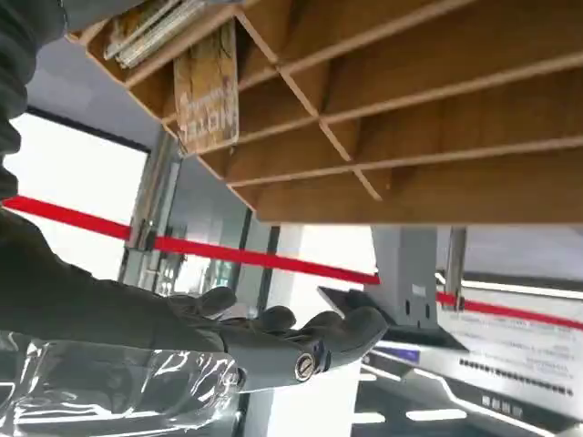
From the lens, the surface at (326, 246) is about 3.59 metres away.
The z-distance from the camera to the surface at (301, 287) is 3.35 metres.
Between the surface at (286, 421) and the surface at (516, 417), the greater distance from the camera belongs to the surface at (516, 417).
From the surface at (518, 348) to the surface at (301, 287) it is 4.73 metres.
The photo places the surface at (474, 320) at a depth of 6.74 metres.
